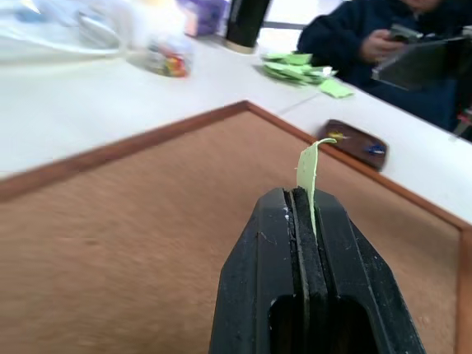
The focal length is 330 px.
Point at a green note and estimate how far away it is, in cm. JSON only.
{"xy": [330, 86], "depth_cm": 62.1}
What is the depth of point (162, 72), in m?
0.417
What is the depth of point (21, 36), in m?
0.318
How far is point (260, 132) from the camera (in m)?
0.355
